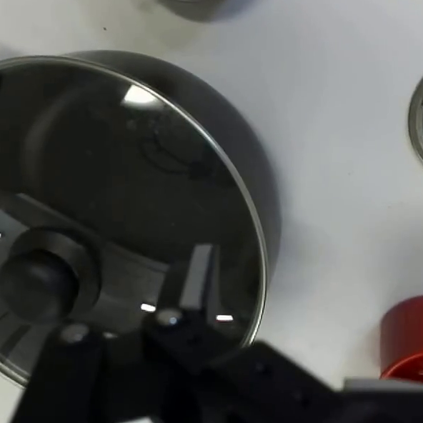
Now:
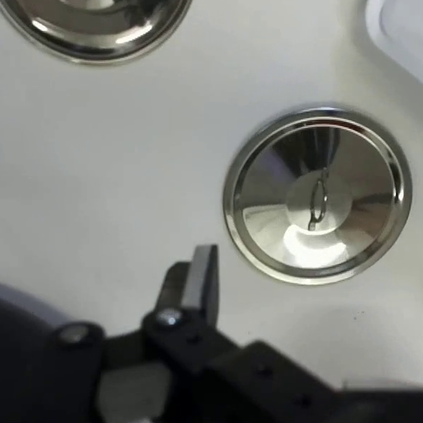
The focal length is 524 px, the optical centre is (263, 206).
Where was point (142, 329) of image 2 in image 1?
on the gripper
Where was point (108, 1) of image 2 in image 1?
out of view
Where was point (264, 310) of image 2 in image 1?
[408, 193]
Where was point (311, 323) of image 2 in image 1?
out of view
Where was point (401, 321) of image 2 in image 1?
out of view
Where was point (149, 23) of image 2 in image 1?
out of view
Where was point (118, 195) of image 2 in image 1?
[340, 65]
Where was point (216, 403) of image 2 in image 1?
on the gripper
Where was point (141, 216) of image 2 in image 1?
[349, 87]
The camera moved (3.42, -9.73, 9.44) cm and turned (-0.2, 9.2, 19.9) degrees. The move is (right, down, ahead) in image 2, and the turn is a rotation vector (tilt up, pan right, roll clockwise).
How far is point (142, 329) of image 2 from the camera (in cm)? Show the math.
In image 1: it moves with the camera, so can't triangulate
Depth by eye ≈ 11.4 cm
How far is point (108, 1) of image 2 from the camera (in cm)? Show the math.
In image 1: out of view, so can't triangulate
Depth by eye ≈ 23.8 cm
